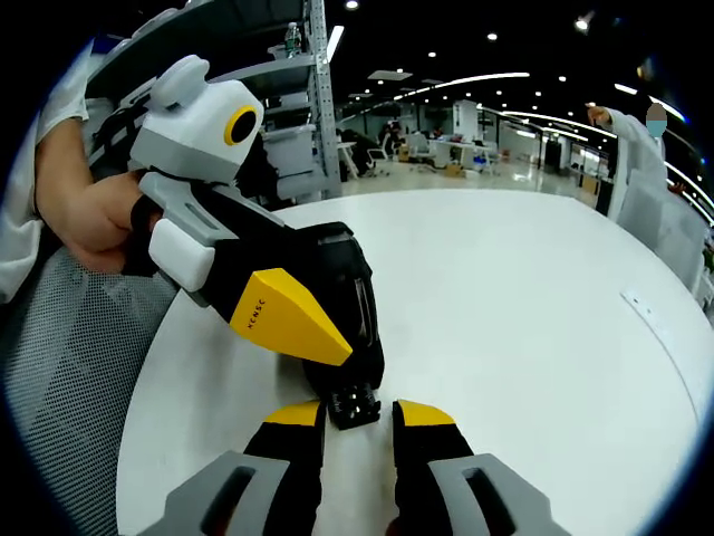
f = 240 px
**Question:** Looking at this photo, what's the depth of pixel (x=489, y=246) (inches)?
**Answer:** about 10.3 inches

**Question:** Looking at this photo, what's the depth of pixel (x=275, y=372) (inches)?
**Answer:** about 5.9 inches

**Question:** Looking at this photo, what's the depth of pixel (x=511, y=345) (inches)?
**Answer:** about 5.8 inches

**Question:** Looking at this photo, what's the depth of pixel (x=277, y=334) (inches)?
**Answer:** about 3.3 inches

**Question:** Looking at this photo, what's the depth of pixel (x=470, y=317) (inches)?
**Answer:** about 6.8 inches

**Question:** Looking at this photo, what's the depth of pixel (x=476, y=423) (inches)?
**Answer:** about 4.2 inches

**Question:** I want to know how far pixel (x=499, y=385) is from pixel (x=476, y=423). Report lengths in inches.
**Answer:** about 1.2 inches

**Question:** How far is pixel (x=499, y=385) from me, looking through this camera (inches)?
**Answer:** about 4.9 inches

